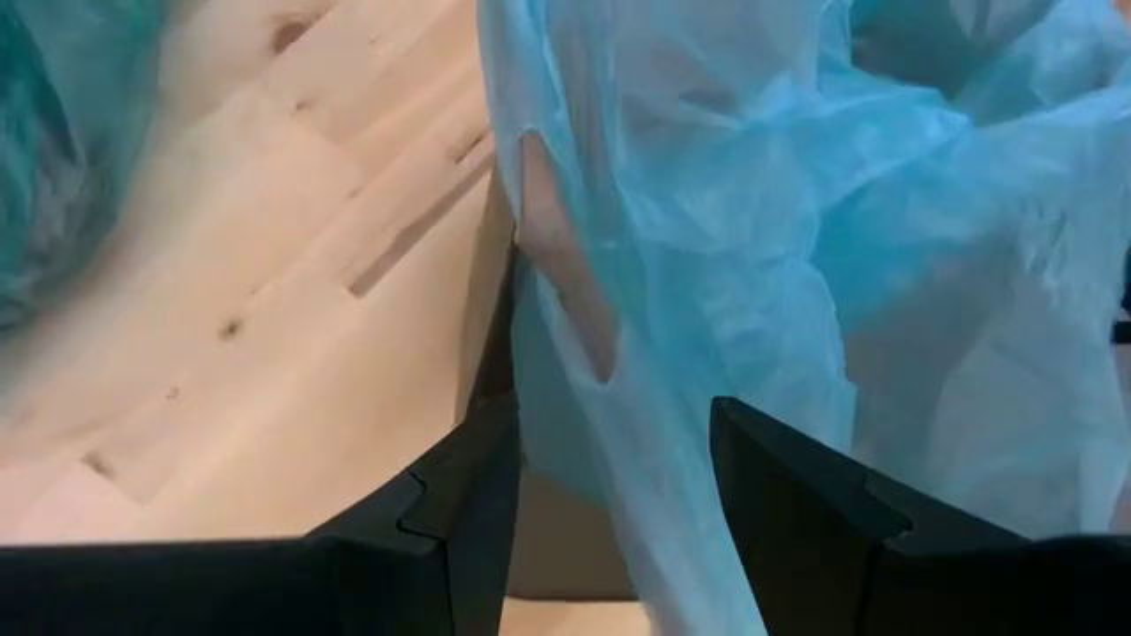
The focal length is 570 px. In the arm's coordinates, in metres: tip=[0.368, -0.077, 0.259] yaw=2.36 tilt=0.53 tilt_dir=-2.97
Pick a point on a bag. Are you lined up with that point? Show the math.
Bag: pixel (76, 43)
Where the gripper would land: (605, 419)
Gap right in the picture ≈ -0.177 m
Gap up in the picture ≈ 0.156 m
Picture right, in the arm's axes = (cos(yaw), sin(yaw)) = (cos(2.36), sin(2.36)) = (-0.710, 0.704)
Picture up, in the arm's axes = (-sin(yaw), cos(yaw)) = (-0.704, -0.710)
Move = gap right · picture right + gap up · picture up = -0.177 · (-0.710, 0.704) + 0.156 · (-0.704, -0.710) = (0.016, -0.235) m
Goal = tip + move = (0.368, -0.077) + (0.016, -0.235) = (0.384, -0.312) m
Length of the move = √(0.016² + (-0.235)²) = 0.236 m
Lined up (within 0.02 m)? 0.236 ≥ 0.02, so no
